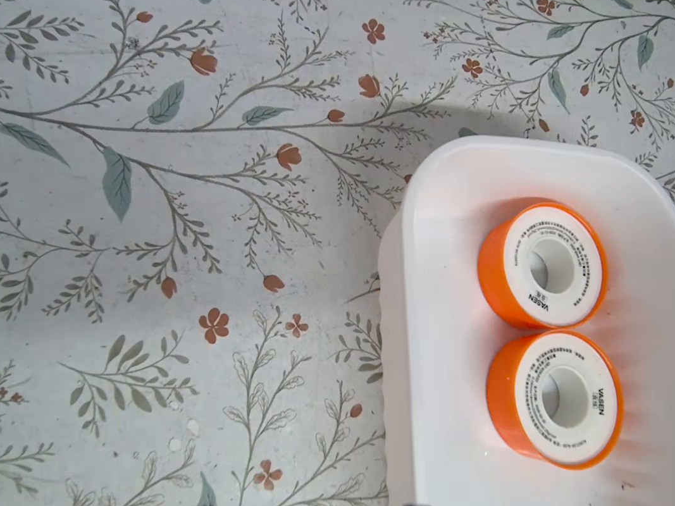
Depth-wise, of the spot at pixel x=399, y=13 and the spot at pixel x=188, y=426, the nearer is the spot at pixel x=188, y=426.
Given the spot at pixel x=472, y=129 and the spot at pixel x=188, y=257, the farther one from the lens is the spot at pixel x=472, y=129.
The spot at pixel x=419, y=499 is at a depth of 16.2 centimetres.
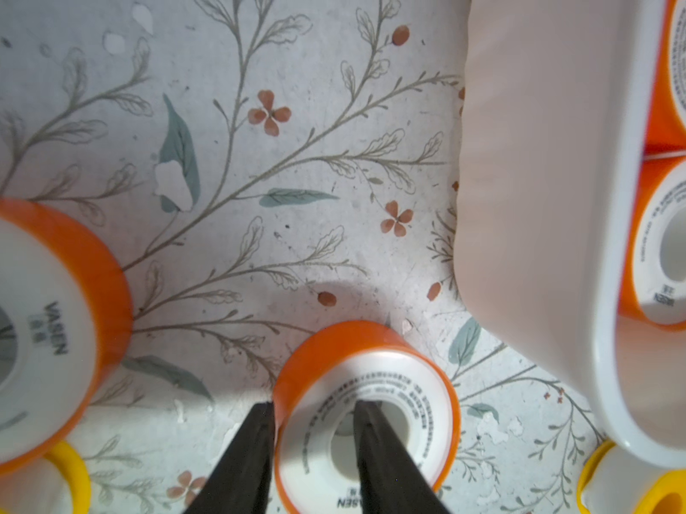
Depth-wise, of the spot at pixel x=440, y=438 and the spot at pixel x=628, y=333, the nearer is the spot at pixel x=440, y=438.
Given the spot at pixel x=444, y=282 and the spot at pixel x=218, y=118, the farther one from the lens is the spot at pixel x=444, y=282.
The spot at pixel x=31, y=288 is at a depth of 7.0 centimetres.
